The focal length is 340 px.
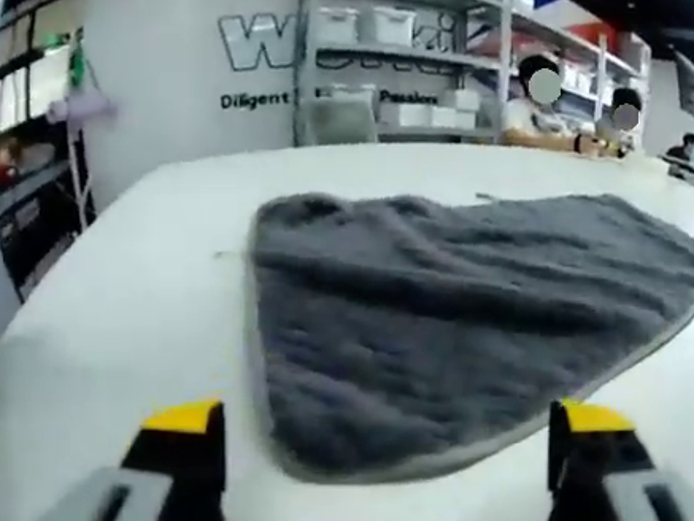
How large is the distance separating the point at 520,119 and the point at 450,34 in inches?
68.20

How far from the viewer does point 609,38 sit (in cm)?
292.6

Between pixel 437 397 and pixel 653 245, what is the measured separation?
404 millimetres

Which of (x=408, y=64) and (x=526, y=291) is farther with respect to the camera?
(x=408, y=64)

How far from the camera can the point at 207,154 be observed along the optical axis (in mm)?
2270

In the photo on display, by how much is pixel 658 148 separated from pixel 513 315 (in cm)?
587.2

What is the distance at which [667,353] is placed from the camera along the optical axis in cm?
15.8

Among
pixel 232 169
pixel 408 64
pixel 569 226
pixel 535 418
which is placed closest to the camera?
pixel 535 418

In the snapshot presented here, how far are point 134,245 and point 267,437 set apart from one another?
322 mm

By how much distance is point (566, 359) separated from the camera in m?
0.168

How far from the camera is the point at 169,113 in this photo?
6.644 feet

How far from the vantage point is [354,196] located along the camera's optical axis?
0.488 meters

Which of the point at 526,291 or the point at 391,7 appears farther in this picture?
the point at 391,7

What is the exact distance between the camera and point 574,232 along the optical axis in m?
0.339

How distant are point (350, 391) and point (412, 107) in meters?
2.330

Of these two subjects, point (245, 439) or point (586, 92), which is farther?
point (586, 92)

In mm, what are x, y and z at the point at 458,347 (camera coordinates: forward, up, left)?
(188, -53, -66)

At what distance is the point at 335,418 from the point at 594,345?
17.4 centimetres

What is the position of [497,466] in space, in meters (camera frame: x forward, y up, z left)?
(0.124, -0.099, -0.067)

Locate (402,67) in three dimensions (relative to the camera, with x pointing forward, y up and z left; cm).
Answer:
(248.1, 164.9, -42.1)

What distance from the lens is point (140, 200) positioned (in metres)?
0.522

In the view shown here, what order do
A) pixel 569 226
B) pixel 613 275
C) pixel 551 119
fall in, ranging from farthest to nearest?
pixel 551 119 > pixel 569 226 > pixel 613 275

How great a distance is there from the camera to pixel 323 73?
2.318 metres
